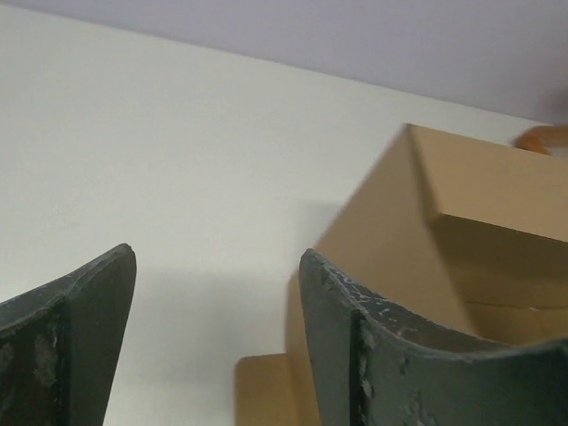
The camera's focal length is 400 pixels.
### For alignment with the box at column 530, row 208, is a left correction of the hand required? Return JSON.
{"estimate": false}

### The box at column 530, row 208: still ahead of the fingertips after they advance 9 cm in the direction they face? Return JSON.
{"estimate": false}

